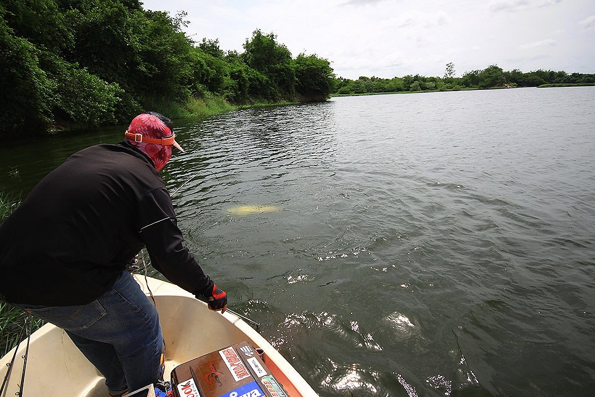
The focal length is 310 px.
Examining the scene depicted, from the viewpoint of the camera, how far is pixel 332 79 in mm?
59927

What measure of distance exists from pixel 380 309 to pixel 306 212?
3.78 metres

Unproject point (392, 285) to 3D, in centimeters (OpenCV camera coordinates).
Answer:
(152, 140, 495)

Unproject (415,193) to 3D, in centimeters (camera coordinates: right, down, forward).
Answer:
(335, -14, 874)

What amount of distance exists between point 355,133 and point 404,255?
15.2 metres

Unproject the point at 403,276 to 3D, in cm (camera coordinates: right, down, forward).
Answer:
(177, 131, 513)

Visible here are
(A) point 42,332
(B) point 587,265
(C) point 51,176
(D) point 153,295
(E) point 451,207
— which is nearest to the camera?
(C) point 51,176

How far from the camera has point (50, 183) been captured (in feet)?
5.95

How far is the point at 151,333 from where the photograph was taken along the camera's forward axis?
92.8 inches

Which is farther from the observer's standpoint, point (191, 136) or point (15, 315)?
point (191, 136)

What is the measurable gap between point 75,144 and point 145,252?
11.8 metres

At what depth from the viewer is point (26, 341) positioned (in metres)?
2.74

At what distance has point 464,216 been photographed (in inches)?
283

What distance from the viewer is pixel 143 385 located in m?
2.41

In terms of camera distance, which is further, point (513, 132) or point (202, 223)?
point (513, 132)

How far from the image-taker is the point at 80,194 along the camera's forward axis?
178cm

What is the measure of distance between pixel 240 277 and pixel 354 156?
9683 mm

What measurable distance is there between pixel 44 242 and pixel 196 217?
597cm

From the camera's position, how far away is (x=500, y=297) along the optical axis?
181 inches

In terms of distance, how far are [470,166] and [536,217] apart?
15.2ft

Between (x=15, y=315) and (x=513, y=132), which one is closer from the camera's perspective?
(x=15, y=315)

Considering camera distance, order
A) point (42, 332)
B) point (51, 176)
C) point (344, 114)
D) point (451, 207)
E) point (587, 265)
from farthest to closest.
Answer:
point (344, 114) > point (451, 207) > point (587, 265) > point (42, 332) > point (51, 176)

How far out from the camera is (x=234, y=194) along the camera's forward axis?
923cm
